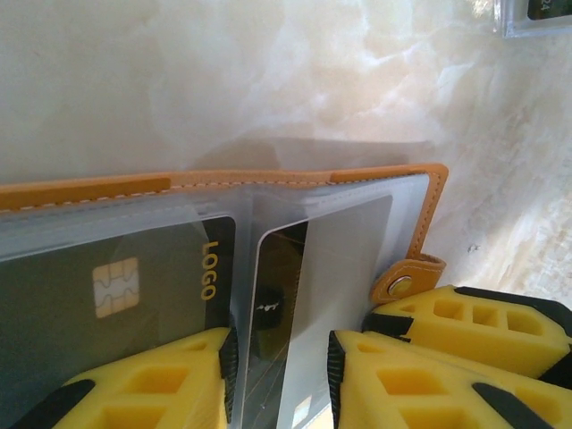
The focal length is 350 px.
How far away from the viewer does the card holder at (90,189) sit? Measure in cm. 6.4cm
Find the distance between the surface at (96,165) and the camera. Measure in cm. 6.7cm
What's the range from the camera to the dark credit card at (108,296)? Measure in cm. 6.4cm
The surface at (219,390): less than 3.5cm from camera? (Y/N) N
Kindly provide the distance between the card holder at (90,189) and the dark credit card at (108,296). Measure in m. 0.020m
